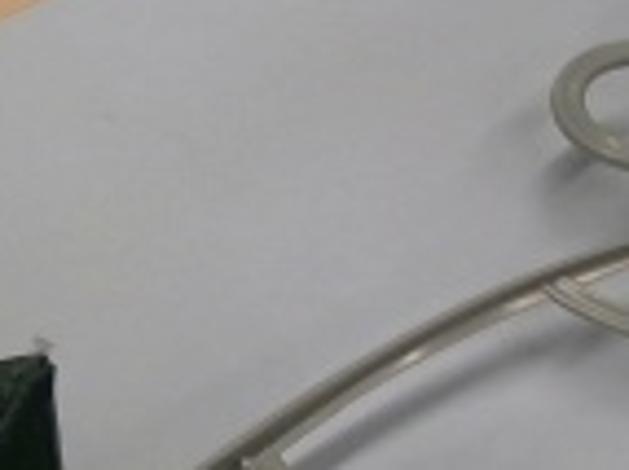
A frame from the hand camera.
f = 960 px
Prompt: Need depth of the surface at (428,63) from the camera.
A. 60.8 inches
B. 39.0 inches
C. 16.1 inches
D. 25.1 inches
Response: C

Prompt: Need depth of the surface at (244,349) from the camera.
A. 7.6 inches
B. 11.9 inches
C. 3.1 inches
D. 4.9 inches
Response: B

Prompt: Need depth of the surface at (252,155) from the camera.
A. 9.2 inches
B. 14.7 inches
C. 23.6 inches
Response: B

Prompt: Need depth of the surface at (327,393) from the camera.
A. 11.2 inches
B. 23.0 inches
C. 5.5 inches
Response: A

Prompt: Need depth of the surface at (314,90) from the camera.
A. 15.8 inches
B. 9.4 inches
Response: A

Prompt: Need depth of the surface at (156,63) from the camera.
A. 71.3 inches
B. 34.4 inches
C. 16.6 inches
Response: C

